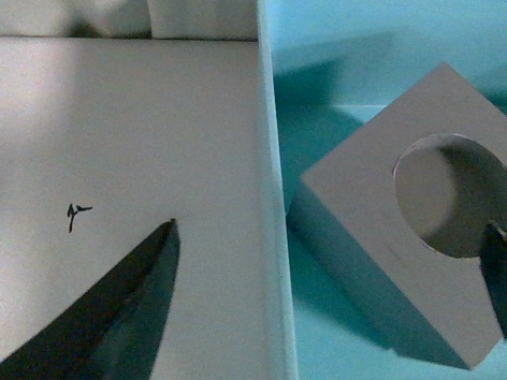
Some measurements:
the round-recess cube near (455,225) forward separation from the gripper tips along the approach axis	5.3 cm.
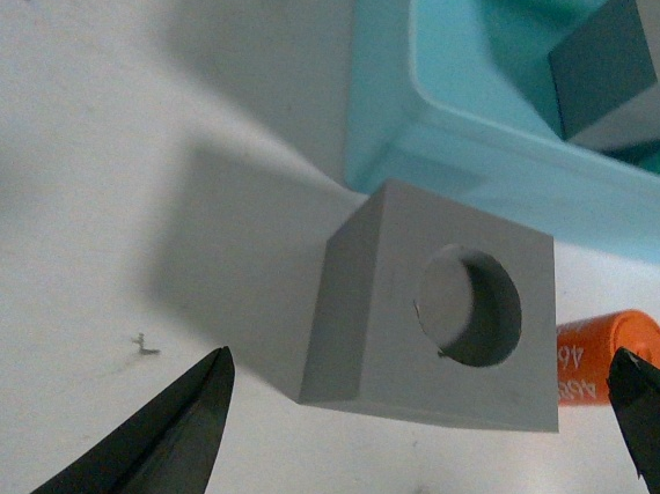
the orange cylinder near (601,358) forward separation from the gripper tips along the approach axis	8.9 cm.
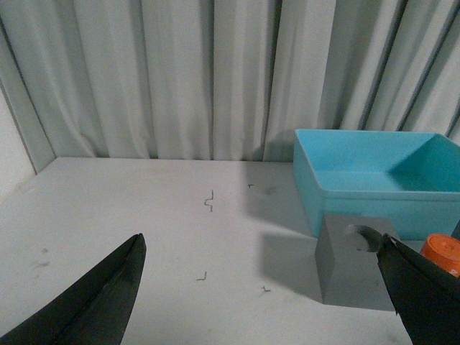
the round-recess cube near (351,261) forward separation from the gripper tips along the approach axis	15.8 cm.
